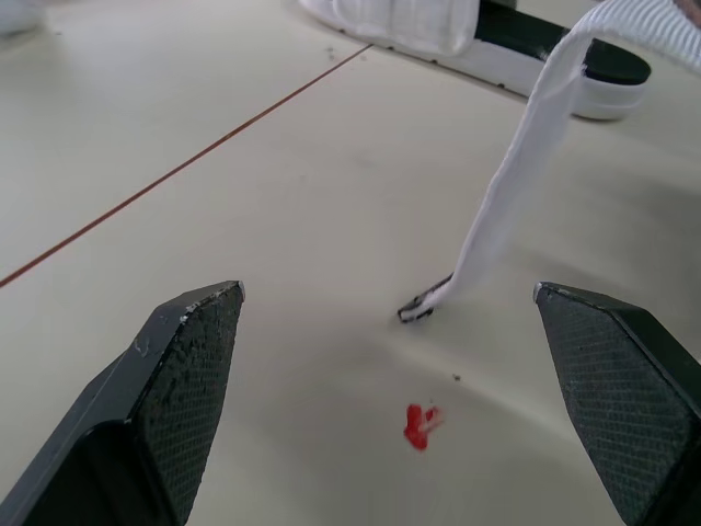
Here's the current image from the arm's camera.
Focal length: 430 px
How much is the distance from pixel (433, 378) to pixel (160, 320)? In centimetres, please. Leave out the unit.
8.5
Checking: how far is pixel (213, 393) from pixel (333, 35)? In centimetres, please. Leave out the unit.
30.3
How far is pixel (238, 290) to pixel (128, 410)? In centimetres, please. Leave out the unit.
4.6
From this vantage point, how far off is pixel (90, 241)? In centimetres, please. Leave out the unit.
15.4
